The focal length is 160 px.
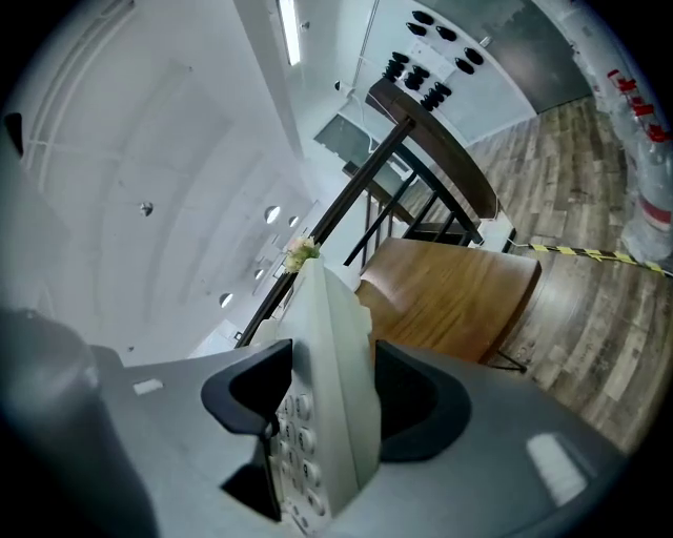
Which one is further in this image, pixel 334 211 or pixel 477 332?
pixel 334 211

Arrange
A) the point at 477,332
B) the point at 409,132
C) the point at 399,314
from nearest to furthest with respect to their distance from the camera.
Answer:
the point at 477,332 < the point at 399,314 < the point at 409,132

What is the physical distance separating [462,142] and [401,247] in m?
4.114

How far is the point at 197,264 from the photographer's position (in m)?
3.829

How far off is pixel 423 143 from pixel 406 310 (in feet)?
4.036

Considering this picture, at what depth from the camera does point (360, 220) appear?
7.783 ft

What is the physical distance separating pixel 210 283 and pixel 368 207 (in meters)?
5.605

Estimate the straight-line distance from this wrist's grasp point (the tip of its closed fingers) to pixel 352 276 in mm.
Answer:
660

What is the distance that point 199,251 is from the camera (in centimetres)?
369.7

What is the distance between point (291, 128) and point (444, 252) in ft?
9.180

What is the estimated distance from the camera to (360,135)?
3.204 metres

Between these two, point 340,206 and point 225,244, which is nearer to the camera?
point 340,206

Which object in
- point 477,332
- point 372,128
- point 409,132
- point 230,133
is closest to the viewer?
point 477,332

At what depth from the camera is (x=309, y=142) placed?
10.229 ft

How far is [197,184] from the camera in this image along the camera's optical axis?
251.5 cm

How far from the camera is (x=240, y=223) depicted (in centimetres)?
451.8

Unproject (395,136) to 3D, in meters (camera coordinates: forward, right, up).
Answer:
(0.800, 0.380, 0.817)

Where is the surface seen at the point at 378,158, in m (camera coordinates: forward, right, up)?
(0.826, 0.254, 0.643)

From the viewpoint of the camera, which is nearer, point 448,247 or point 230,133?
point 448,247

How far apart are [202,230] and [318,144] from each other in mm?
3645

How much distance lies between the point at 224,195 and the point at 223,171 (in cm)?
69.3

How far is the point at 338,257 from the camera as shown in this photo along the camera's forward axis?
2464 millimetres

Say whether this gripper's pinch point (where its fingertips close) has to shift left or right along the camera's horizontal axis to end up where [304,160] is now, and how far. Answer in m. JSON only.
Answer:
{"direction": "left", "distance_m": 0.713}

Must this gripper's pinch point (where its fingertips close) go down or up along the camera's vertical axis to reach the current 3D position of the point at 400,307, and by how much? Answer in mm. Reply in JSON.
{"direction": "down", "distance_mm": 69}

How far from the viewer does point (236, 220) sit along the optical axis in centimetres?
431.6

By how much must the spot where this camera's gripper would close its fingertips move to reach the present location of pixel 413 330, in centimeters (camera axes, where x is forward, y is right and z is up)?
(23.5, 19.4, -10.1)

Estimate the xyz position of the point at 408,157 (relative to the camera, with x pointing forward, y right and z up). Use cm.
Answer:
(82.4, 45.3, 67.6)
